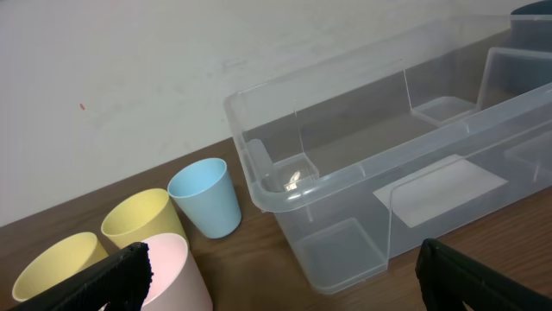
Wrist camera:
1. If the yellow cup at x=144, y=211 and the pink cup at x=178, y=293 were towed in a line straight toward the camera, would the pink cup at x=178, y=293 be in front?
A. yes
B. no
A. yes
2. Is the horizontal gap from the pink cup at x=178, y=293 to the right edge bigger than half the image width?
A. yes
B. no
A. yes
